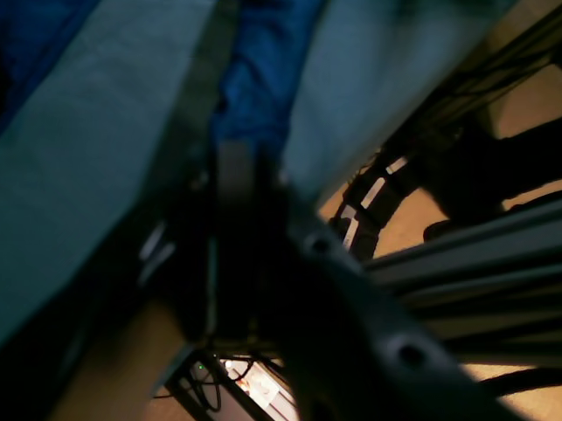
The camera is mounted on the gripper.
**Question:** camera distance: point [137, 111] less than point [413, 144]? (yes/no)
**Answer:** yes

**Question:** camera distance: point [91, 17] less than point [516, 283]? (yes/no)
**Answer:** no

**Question:** camera distance: point [437, 173] less than point [485, 235]? (yes/no)
**Answer:** no

**Question:** How much distance separates the camera from point [128, 203]? (Unit: cm) Digits only.
**Answer:** 28.0

**Question:** How long would a straight line from point [91, 17] to point [437, 173] be? (Unit: cm) Digits only.
**Answer:** 114.2

